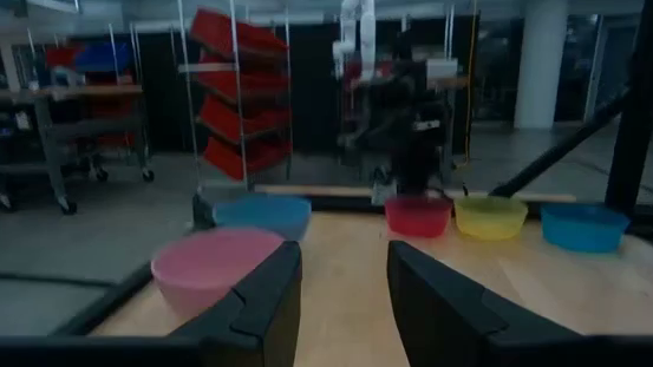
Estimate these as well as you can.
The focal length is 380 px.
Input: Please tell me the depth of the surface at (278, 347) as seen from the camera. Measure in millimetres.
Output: about 68 millimetres
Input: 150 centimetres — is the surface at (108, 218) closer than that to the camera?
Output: no
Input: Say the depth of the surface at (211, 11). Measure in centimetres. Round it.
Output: about 281 centimetres
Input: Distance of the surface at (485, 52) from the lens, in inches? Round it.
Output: about 197 inches
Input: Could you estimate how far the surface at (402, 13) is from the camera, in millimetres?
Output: about 4735 millimetres
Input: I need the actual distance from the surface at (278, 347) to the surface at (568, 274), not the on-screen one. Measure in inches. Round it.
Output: about 23 inches
